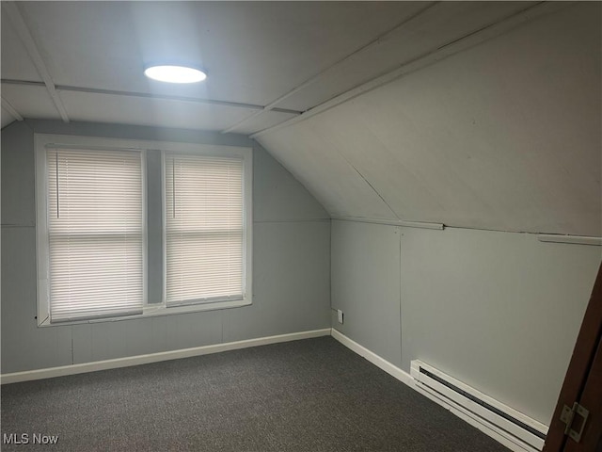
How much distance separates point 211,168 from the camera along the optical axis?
4121 mm

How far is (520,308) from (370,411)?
1.29m

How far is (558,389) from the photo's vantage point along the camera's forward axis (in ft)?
7.81

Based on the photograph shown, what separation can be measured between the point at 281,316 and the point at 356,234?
1.20 metres

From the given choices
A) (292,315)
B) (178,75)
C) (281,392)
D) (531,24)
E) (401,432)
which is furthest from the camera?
(292,315)

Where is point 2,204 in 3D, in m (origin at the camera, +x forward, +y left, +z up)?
(3.41, 2.42, 0.17)

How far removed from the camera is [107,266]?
3781 mm

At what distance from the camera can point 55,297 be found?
362 centimetres

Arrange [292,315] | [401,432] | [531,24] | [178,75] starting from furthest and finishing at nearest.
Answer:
[292,315] > [401,432] > [178,75] > [531,24]

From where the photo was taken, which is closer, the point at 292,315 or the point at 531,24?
the point at 531,24

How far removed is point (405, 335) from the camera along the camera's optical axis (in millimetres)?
3557

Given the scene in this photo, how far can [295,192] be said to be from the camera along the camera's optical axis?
14.8 ft

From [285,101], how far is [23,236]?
248 cm

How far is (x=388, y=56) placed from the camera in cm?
192

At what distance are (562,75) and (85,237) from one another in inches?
142

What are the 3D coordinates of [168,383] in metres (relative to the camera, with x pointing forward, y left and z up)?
(3.51, 1.10, -1.31)

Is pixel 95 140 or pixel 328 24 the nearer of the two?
pixel 328 24

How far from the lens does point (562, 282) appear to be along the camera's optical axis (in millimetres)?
2344

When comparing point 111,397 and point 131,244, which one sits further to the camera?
point 131,244

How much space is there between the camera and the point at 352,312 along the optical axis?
434 centimetres

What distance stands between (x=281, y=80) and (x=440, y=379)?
240 centimetres

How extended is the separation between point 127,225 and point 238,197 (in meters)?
1.08

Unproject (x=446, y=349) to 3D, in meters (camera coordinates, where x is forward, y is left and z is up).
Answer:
(3.14, -1.08, -0.92)
